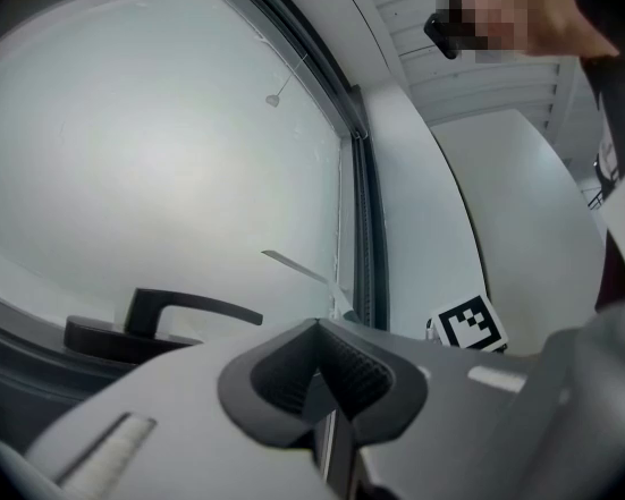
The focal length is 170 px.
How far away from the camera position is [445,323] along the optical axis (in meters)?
0.14

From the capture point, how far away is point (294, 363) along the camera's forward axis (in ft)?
0.27

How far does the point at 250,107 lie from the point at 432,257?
1.748 ft

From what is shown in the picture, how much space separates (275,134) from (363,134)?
459mm

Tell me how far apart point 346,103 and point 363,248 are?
51.1 centimetres

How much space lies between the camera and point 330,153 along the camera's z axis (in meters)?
0.52

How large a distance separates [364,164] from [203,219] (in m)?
0.54

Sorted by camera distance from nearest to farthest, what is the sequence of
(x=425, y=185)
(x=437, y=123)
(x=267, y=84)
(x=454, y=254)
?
(x=267, y=84)
(x=454, y=254)
(x=425, y=185)
(x=437, y=123)

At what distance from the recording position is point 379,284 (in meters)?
0.42

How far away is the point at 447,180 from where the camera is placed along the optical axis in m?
0.41

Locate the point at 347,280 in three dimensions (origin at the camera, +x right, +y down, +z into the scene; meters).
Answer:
(0.087, 0.077, 0.419)

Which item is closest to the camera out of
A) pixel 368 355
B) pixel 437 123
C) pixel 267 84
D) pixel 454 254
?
pixel 368 355

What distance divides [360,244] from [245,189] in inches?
12.27

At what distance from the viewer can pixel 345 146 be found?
0.60m

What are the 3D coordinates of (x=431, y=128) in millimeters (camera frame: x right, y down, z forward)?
(464, -471, 492)

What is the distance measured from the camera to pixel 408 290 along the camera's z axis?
1.310ft

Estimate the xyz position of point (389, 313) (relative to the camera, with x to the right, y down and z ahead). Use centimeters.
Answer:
(19.6, 16.5, 40.5)

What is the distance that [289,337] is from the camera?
8.5 cm

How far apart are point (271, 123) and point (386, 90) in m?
0.96

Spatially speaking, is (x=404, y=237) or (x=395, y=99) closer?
(x=404, y=237)

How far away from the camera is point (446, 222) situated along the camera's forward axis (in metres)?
0.38

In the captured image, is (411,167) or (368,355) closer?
(368,355)

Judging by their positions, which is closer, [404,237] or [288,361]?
[288,361]
